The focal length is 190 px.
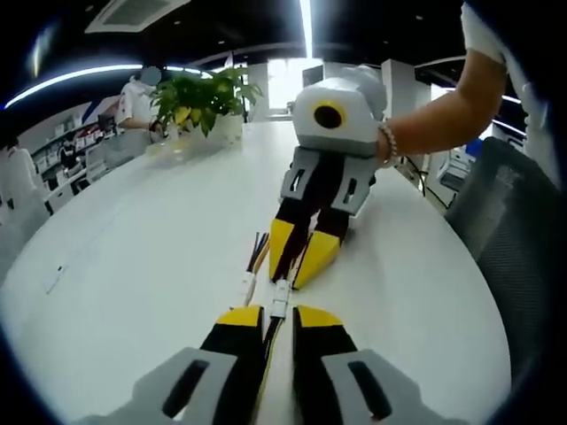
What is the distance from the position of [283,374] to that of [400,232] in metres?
0.195

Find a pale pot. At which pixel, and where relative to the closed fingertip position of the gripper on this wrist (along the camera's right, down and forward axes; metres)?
(232, 133), offset (-0.158, -0.332, 0.424)

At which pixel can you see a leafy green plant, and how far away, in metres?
[208, 97], 0.442 metres

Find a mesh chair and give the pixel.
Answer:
(505, 229)

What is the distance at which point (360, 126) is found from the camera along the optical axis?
0.128 meters

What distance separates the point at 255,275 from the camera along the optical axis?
0.152 m

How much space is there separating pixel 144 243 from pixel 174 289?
0.098 meters

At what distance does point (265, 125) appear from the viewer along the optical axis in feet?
4.153

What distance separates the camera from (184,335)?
103mm

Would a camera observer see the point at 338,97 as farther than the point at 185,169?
No

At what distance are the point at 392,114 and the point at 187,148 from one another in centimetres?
478.5

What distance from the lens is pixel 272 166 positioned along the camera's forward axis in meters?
0.397

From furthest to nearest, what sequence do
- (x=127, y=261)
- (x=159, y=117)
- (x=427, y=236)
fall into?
(x=159, y=117)
(x=427, y=236)
(x=127, y=261)

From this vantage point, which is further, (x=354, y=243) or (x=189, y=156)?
(x=189, y=156)

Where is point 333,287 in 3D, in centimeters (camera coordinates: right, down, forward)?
(4.2, 5.4, 14.0)

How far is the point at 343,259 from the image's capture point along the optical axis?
6.48 inches

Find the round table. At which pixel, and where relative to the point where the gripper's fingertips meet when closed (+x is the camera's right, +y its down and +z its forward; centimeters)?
(133, 266), offset (-16.2, 0.2, 3.0)

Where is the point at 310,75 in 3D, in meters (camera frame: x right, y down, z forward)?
(0.437, -2.199, 2.209)

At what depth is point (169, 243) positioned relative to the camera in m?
0.189

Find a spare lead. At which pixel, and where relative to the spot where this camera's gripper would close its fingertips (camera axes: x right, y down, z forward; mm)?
(255, 257), offset (-21, -17, 42)

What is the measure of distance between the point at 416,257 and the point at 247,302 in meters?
0.172

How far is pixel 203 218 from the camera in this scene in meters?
0.232
